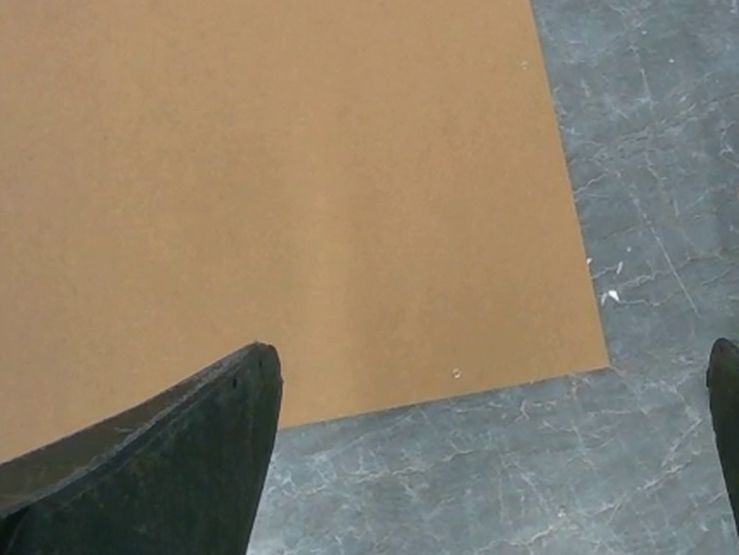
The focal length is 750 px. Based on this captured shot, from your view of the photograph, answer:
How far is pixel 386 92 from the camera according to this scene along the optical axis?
443 mm

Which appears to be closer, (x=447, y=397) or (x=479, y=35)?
(x=447, y=397)

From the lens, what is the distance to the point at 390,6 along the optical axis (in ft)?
1.50

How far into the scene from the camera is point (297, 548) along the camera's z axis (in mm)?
392

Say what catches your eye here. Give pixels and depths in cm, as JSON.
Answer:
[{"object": "brown backing board", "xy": [155, 145], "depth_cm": 43.1}]

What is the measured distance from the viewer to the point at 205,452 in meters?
0.12

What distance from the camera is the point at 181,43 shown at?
445mm

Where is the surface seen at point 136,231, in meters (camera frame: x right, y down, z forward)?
(-0.120, -0.024, 0.420)

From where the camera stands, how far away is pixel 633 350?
1.371ft

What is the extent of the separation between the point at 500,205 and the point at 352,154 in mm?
90

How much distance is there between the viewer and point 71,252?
0.42 meters

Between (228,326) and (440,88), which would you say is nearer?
(228,326)

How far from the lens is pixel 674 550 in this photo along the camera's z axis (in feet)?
1.29

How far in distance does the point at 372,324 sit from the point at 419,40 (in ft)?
0.58

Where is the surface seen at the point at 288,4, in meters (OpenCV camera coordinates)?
(-0.046, -0.162, 0.454)

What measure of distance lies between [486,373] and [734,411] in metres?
0.29

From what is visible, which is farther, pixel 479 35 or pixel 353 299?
pixel 479 35

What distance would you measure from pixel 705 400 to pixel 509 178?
6.90 inches
